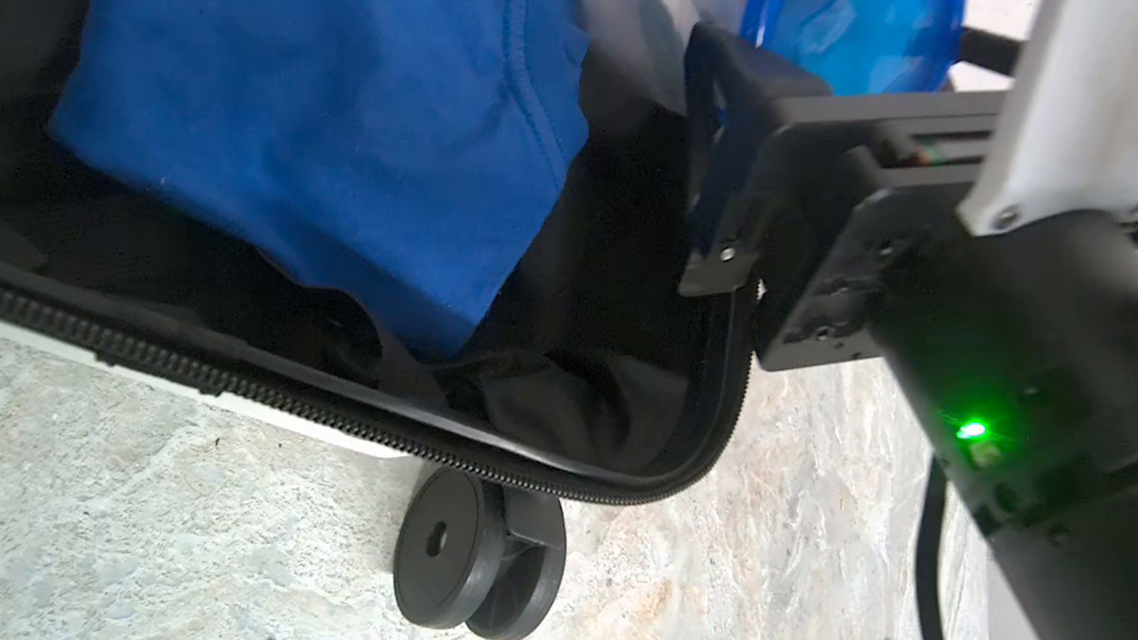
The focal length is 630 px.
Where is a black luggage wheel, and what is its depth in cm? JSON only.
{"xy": [480, 543], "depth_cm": 22.2}
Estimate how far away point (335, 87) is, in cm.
19.8
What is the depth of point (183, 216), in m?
0.196
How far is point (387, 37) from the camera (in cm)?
20.5
